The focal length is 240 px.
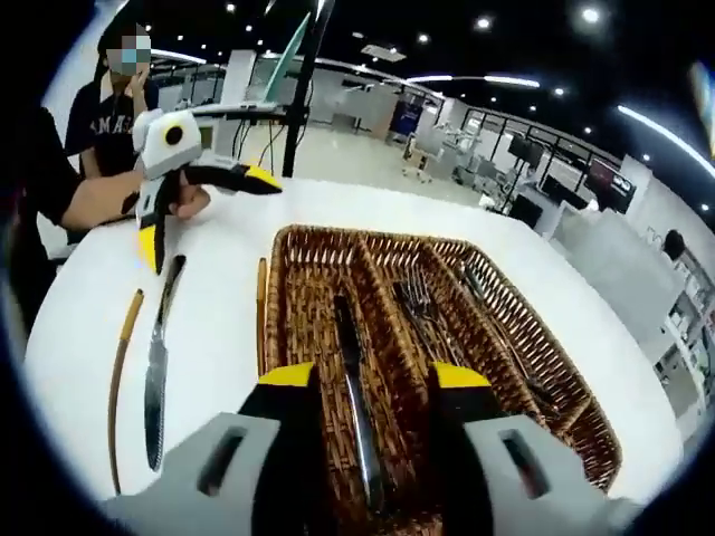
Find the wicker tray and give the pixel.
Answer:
(558,419)

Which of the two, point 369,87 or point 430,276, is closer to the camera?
point 430,276

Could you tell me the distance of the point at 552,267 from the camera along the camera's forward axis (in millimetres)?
489

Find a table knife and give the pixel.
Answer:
[156, 359]

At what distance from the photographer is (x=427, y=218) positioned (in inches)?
18.50

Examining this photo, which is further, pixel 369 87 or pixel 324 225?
pixel 369 87

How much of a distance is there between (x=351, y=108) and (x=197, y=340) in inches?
221.19

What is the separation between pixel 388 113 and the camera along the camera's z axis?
4660 mm

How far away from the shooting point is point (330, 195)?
17.26 inches

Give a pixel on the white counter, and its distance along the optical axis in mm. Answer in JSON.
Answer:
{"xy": [223, 335], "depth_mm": 169}

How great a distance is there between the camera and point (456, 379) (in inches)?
3.71

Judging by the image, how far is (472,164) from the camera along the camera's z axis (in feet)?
14.456

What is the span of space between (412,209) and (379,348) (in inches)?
14.49

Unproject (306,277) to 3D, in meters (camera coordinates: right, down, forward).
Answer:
(-0.066, 0.018, 0.240)

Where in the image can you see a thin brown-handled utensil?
(118, 367)

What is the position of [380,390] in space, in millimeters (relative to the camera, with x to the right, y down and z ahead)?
(8, 98, 158)

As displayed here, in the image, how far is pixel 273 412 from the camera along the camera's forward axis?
0.066 meters

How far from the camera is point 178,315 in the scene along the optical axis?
0.532 feet

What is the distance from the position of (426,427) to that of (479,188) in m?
5.048

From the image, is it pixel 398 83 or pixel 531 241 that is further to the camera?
pixel 398 83

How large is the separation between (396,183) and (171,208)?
3247 mm
